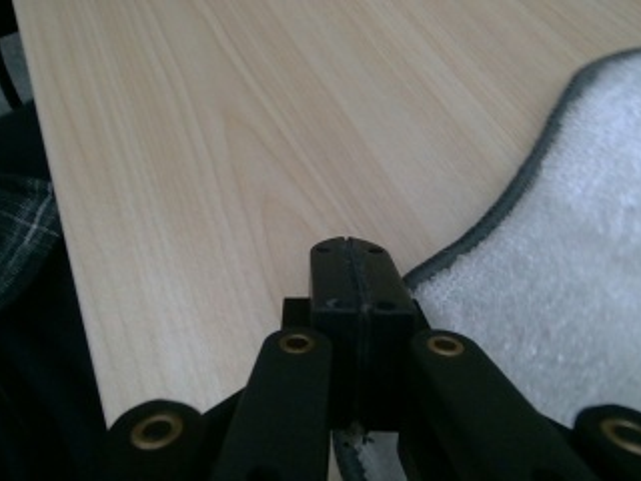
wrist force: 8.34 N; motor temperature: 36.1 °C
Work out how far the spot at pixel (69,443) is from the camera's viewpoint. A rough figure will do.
~18 cm.
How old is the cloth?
I can't tell the cloth's age from a photo.
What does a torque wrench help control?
How tightly a bolt is turned
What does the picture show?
A black gripper with brass-coloured joints is over a light wood-grain surface, beside a fluffy pale grey cloth with a dark edge.
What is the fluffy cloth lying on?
A wood-grain surface
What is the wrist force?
The wrist force reads 8.34 N.
